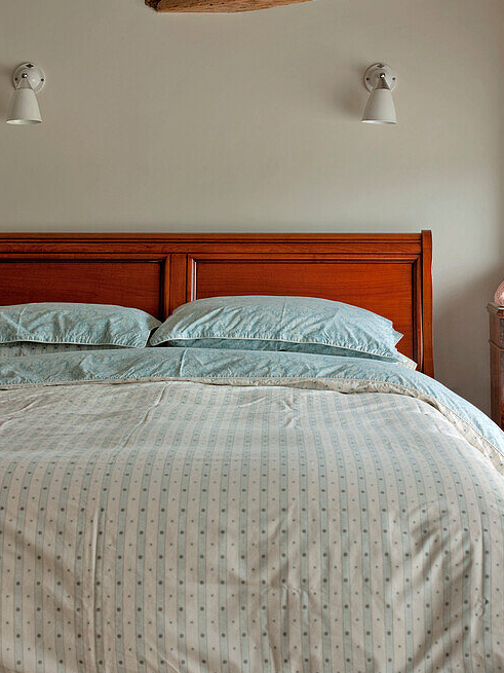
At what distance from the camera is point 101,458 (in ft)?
6.79

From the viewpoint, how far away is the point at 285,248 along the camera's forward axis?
4.12 metres

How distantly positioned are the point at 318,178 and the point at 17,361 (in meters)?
1.60

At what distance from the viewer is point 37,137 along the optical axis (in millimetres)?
4257

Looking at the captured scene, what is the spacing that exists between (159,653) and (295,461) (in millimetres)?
459

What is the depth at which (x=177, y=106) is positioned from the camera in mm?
4219

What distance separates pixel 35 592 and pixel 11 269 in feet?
8.26

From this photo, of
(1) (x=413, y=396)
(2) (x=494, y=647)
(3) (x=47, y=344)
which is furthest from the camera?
(3) (x=47, y=344)

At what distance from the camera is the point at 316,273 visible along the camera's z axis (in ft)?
13.5

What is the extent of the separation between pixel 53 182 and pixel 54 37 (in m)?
0.62

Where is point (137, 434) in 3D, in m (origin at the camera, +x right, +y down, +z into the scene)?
(-0.27, 0.23, 2.31)

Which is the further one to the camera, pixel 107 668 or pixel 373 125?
pixel 373 125

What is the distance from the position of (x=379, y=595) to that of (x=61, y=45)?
3.17 meters

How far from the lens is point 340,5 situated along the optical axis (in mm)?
4151

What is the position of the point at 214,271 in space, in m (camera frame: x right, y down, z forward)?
(-0.16, -0.28, 4.16)

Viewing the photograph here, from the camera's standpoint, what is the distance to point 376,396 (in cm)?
280

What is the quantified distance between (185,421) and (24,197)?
7.14 ft

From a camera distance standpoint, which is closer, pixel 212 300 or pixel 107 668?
pixel 107 668

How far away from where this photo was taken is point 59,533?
6.25 feet

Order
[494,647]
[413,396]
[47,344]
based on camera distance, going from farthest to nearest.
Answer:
[47,344] > [413,396] > [494,647]

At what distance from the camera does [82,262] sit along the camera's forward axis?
418cm

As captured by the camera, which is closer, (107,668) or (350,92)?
(107,668)

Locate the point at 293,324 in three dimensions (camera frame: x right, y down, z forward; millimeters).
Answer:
(151, -45, 3544)
